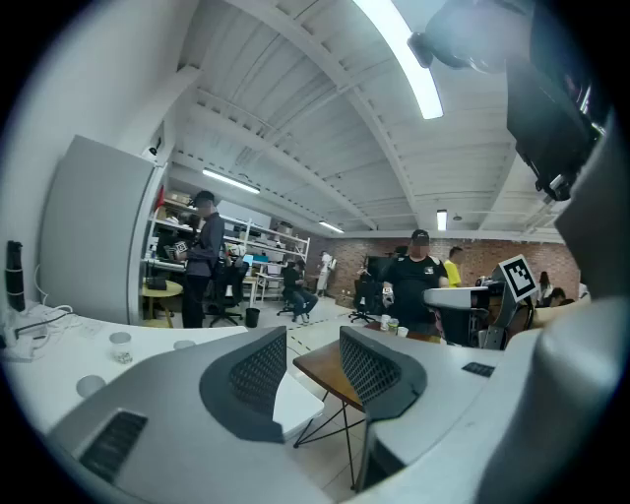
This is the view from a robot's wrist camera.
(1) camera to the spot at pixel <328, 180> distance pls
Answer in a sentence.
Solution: The estimated depth of the spot at pixel <328, 180> from the camera is 2.93 m.
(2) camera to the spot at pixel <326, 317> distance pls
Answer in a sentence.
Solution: The estimated depth of the spot at pixel <326, 317> from the camera is 3.40 m.
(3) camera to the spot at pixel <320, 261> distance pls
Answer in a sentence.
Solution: The estimated depth of the spot at pixel <320, 261> from the camera is 5.92 m.
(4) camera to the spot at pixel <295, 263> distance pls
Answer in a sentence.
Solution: The estimated depth of the spot at pixel <295, 263> from the camera is 3.22 m.
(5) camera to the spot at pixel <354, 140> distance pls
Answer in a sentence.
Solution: The estimated depth of the spot at pixel <354, 140> from the camera is 1.77 m.
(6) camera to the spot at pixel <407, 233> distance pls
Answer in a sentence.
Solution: The estimated depth of the spot at pixel <407, 233> from the camera is 4.11 m.
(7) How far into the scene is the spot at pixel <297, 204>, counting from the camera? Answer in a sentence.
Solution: Measured from the camera, the spot at pixel <297, 204> is 4.40 m away.
